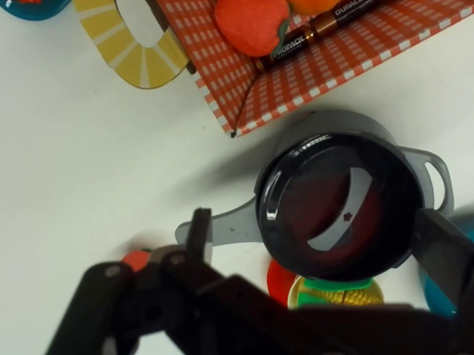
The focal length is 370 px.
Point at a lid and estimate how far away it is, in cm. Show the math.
Pixel: (339, 200)
Opposite edges: (257, 206), (420, 206)
Apparent size = 420 - 257 = 163 px
True size ≈ 10.7 cm
Depth = focal length * true size / apparent size = 370 * 10.7 / 163 = 24.3 cm
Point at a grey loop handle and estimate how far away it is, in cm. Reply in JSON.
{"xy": [418, 157], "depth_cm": 23.5}
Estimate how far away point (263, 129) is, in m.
0.331
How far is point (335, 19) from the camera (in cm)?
27.8
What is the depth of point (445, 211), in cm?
24.3
